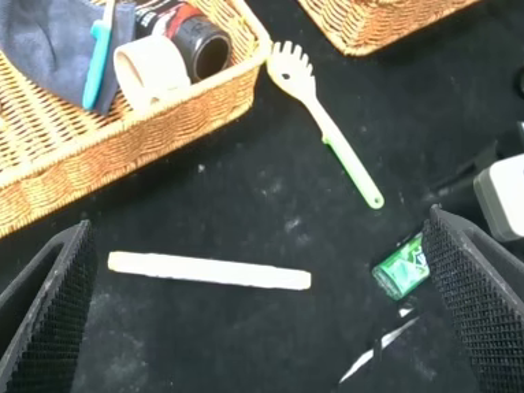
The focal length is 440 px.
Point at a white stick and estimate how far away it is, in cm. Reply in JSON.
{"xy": [145, 264], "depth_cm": 32.8}
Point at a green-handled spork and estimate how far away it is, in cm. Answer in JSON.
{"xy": [289, 66], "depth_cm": 41.4}
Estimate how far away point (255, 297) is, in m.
0.341
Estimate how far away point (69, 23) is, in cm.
36.0
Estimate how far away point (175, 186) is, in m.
0.365
